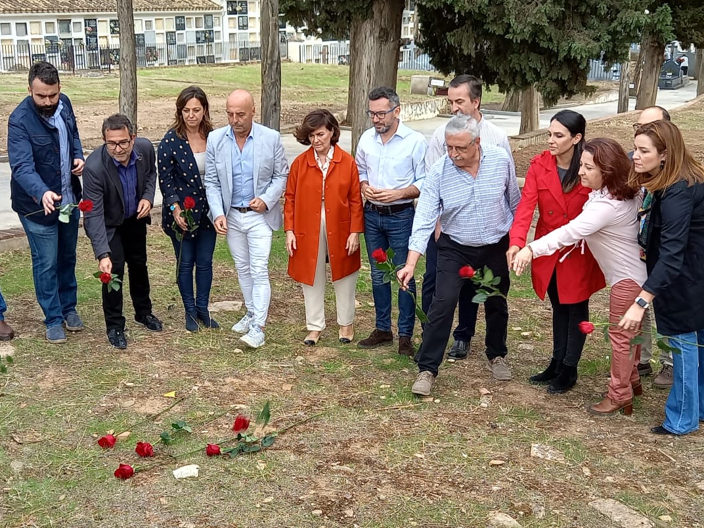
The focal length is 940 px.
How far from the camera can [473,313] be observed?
6289mm

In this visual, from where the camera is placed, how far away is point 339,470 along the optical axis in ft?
15.6

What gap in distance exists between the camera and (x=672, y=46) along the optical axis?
40.7m

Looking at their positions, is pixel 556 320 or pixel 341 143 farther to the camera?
pixel 341 143

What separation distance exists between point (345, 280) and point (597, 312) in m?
2.36

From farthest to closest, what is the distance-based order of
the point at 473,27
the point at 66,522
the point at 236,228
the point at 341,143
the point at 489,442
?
the point at 341,143, the point at 473,27, the point at 236,228, the point at 489,442, the point at 66,522

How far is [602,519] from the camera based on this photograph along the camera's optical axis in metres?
4.32

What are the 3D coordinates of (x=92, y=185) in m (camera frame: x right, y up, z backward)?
(-1.69, 0.51, -6.07)

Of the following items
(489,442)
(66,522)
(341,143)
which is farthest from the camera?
(341,143)

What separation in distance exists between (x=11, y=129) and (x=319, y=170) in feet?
6.56

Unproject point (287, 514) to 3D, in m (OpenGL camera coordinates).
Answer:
(-0.30, -1.15, -4.29)

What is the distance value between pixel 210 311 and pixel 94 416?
7.21 feet

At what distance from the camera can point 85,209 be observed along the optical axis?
5.99m

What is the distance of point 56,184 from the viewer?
20.5ft

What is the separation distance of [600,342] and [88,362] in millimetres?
3606

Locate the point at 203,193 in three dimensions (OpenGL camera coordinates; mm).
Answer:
(-1025, 486, -6440)

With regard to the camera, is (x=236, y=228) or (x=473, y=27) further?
(x=473, y=27)

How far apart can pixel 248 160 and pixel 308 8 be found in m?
8.37

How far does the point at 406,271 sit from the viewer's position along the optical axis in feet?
18.3

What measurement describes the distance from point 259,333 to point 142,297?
986 millimetres

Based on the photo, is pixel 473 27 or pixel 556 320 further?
pixel 473 27

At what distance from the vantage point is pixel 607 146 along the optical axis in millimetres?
5078

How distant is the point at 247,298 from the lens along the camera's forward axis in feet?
21.6
